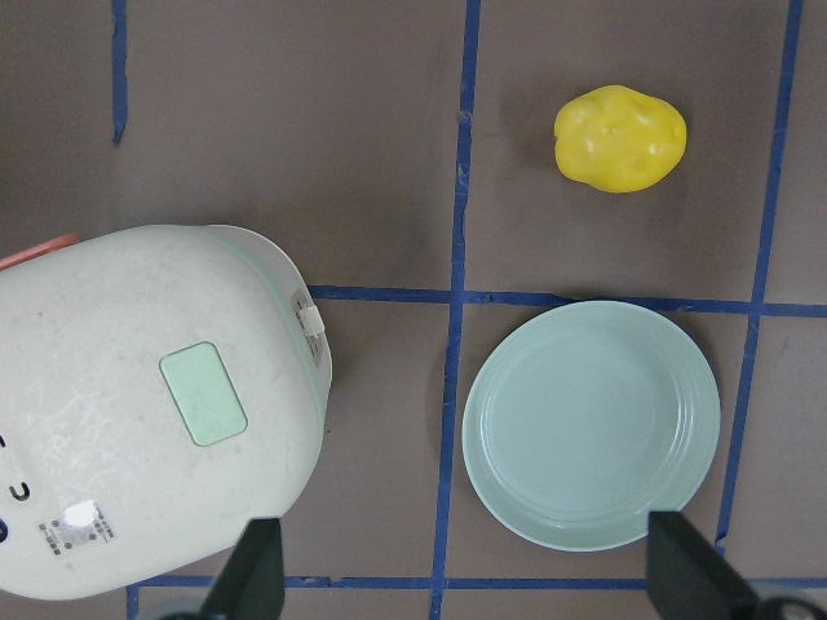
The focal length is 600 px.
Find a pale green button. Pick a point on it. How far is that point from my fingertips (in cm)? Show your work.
Where the fingertips would meet: at (461, 530), depth ~ 16.0 cm
Pale green button: at (194, 371), depth ~ 26.5 cm
Forward = object depth - fingertip depth = 26.5 - 16.0 = 10.5 cm
Right of the fingertips ~ -11.1 cm
Down from the fingertips ~ -3.1 cm
Total distance = sqrt(forward**2 + right**2 + down**2) = sqrt(10.5**2 + (-11.1)**2 + (-3.1)**2) = 15.6 cm
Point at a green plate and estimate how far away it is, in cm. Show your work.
Position in the image: (592, 420)
Opposite edges: (484, 503), (696, 347)
Size in the image = sqrt((696 - 484)**2 + (503 - 347)**2) = 263 px
True size ~ 20.2 cm
Depth = focal length * true size / size in the image = 600 * 20.2 / 263 = 46.1 cm
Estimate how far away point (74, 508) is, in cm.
27.0
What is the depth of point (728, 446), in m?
0.49
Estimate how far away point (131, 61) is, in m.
0.41
